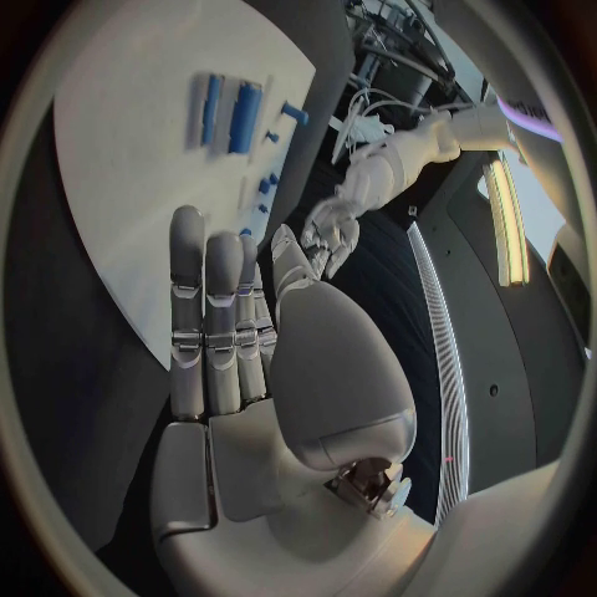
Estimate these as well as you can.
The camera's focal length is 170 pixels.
<question>i need the depth for point x=245, y=187</question>
<answer>About 25.1 centimetres</answer>
<question>At what distance from the camera does point x=396, y=243 appear?</question>
<answer>About 207.2 centimetres</answer>
<question>Need depth of point x=408, y=159 from the camera.</question>
<answer>About 27.3 centimetres</answer>
<question>So how far away from us is point x=399, y=340 in this picture?</question>
<answer>About 123.9 centimetres</answer>
